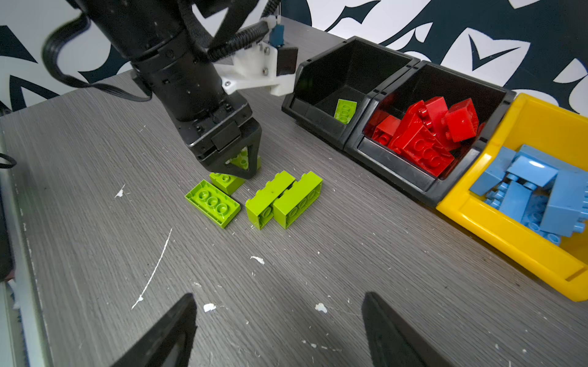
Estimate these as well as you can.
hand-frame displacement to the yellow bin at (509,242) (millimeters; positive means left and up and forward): (-217, -45, +87)
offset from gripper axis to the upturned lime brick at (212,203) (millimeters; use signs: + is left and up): (+82, -47)
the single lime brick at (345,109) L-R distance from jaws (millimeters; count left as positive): -113
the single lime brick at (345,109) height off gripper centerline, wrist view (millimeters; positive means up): +37
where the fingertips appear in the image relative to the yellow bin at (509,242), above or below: below
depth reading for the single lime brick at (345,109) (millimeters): 350
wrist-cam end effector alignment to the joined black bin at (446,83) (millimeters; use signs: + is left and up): (-242, +77)
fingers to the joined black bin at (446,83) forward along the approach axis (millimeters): 264
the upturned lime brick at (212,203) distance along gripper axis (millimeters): 156
